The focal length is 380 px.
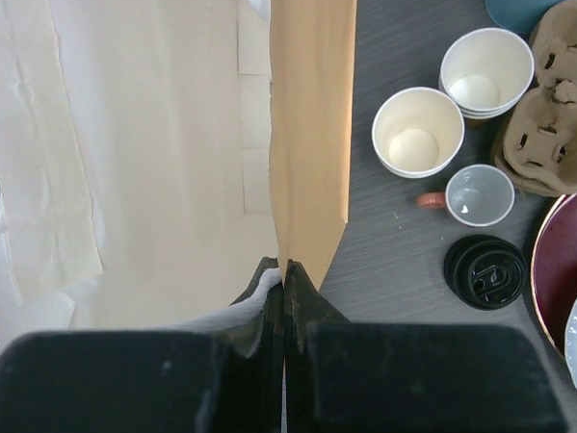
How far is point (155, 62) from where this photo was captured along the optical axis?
0.982ft

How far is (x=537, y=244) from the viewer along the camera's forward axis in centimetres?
44.6

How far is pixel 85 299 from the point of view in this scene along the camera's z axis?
32.4 cm

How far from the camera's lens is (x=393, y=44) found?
53.5cm

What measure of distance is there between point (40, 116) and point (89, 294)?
5.90 inches

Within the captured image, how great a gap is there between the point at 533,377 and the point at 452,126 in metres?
0.405

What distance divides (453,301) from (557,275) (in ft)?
0.408

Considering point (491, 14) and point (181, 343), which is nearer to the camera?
point (181, 343)

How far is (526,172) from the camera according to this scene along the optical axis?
40.2cm

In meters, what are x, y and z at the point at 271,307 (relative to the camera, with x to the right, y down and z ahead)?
(-0.004, 0.023, 0.094)

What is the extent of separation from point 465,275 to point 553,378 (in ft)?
0.560

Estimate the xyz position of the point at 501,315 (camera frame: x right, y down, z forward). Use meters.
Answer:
(0.268, 0.124, 0.470)

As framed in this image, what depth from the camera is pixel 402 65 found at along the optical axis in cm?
52.9

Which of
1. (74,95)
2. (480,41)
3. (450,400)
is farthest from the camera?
(480,41)

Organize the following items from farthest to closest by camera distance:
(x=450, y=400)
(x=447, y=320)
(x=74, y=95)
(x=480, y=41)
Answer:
(x=447, y=320)
(x=480, y=41)
(x=74, y=95)
(x=450, y=400)

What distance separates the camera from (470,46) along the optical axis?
0.398 m

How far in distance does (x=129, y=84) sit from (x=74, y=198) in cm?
10.4

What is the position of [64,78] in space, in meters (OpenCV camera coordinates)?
(-0.173, -0.106, 0.290)

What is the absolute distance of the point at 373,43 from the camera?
21.39 inches

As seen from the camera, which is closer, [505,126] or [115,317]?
[115,317]

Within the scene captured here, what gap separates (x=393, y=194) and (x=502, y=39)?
21.7 cm

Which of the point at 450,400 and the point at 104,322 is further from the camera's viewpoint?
the point at 104,322

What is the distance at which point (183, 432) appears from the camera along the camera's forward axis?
0.029 m
